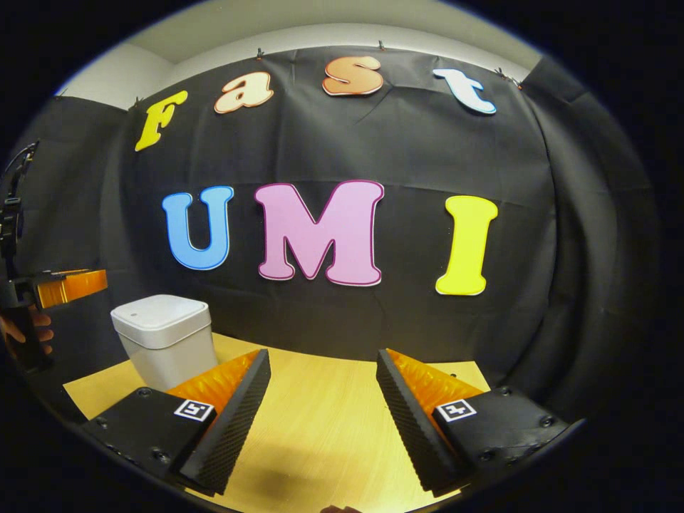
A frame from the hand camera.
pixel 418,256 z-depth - 56.6 cm
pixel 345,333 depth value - 65.6 cm
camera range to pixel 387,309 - 61.2 cm
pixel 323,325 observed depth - 66.1 cm
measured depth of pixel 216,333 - 76.7 cm
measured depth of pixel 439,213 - 53.6 cm
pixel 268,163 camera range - 58.0 cm
